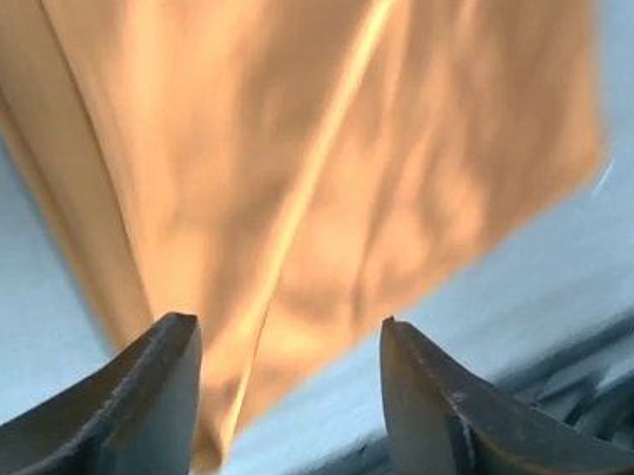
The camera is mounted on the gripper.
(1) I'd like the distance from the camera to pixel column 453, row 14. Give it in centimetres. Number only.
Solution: 24.9
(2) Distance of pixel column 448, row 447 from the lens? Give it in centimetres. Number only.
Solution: 8.5
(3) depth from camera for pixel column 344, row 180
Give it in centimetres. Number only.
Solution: 24.3
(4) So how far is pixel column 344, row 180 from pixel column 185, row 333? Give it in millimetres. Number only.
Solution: 124
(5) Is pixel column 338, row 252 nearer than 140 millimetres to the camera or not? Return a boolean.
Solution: False
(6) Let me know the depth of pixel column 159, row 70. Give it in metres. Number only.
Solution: 0.189
